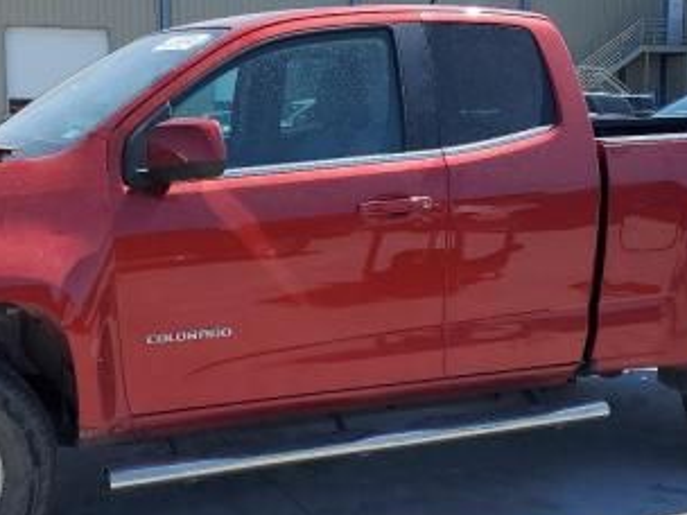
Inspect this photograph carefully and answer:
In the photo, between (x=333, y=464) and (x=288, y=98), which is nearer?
(x=288, y=98)

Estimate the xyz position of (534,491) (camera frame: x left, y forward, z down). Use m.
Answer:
(-0.81, 4.99, 1.00)

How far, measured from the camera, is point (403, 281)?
4.31m

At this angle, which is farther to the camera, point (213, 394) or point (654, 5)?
point (654, 5)

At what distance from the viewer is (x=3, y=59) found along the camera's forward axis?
3277 cm

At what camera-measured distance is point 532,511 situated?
4719 millimetres

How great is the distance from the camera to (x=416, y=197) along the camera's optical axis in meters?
4.31

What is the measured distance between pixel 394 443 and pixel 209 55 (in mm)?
1570

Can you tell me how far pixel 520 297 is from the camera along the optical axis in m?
4.56

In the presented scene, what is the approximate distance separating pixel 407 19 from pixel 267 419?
165cm

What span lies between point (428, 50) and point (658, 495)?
6.88ft

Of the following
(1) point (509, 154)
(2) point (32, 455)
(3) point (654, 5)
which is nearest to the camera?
(2) point (32, 455)

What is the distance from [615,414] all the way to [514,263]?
6.77ft

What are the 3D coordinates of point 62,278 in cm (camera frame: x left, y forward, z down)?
(93, 379, 7)

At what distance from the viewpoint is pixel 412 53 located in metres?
4.53

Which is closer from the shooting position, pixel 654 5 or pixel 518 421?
pixel 518 421

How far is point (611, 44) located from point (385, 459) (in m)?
37.9

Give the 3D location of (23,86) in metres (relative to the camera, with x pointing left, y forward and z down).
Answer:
(9.20, 32.97, -4.91)

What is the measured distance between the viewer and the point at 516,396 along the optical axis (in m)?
5.16

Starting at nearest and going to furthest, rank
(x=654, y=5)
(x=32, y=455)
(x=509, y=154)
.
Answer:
(x=32, y=455)
(x=509, y=154)
(x=654, y=5)

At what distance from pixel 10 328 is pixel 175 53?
3.94 feet

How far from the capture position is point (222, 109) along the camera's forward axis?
4.23m

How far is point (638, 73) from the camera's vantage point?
140ft
